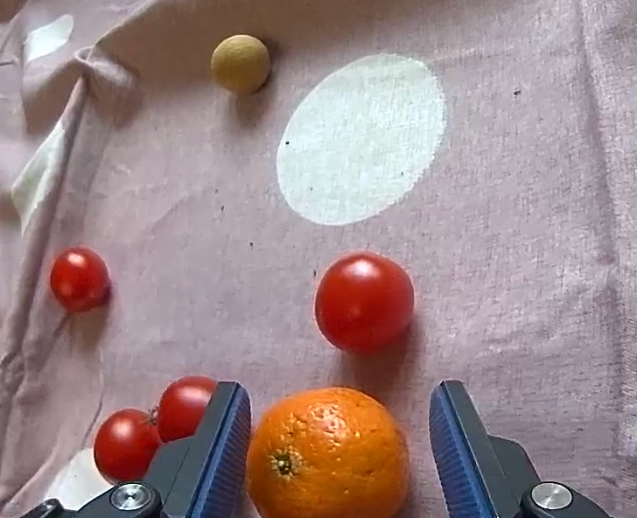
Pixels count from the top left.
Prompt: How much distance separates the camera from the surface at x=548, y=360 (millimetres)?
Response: ~121 mm

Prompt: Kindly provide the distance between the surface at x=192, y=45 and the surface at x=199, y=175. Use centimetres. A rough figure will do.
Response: ~7 cm

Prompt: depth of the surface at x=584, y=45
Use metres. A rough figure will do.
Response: ~0.14 m

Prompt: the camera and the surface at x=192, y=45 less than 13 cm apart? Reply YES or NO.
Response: NO

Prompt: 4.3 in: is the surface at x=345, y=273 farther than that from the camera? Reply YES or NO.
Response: YES

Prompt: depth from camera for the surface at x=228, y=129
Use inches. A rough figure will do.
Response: ~9 in

